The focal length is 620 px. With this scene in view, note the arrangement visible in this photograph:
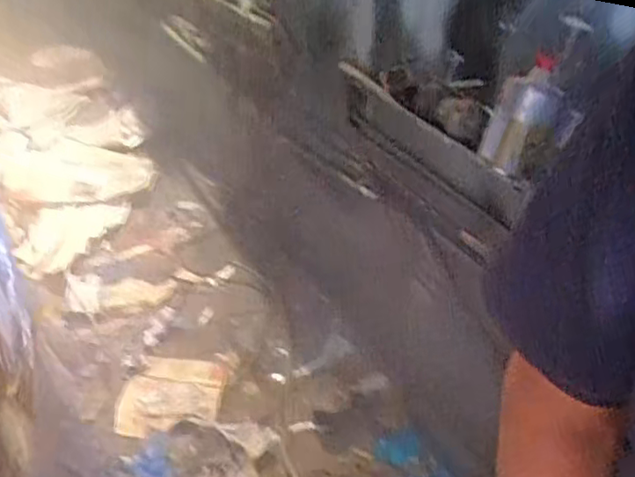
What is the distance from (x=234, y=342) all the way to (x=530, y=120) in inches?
45.17

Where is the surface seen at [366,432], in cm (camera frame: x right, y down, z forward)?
(12.7, 50.4, 161.9)

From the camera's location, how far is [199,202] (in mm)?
2353

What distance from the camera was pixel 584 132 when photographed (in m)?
1.060

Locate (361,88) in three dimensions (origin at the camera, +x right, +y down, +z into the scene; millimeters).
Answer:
(89, -306, 1274)

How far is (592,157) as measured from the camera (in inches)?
42.83

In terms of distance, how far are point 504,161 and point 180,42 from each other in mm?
1699

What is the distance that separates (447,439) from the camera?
145.5cm

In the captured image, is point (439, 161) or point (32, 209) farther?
point (32, 209)

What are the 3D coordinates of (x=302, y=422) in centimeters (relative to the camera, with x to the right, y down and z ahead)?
(-3.8, 48.0, 162.3)

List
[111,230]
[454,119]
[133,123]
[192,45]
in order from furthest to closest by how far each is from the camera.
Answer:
[133,123]
[192,45]
[111,230]
[454,119]

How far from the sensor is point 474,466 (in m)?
1.406

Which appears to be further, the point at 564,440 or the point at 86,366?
the point at 86,366

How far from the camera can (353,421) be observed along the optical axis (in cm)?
162.8

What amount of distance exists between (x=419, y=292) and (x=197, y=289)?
32.12 inches

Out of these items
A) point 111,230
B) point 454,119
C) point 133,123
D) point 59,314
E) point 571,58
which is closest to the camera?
point 571,58

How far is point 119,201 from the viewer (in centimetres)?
220.7

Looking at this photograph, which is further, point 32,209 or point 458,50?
point 32,209

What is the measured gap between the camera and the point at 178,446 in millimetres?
1546

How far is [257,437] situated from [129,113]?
1.763 m

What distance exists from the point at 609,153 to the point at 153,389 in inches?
50.58

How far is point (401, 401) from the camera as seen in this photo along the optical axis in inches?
63.49

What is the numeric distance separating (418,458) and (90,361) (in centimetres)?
92.4
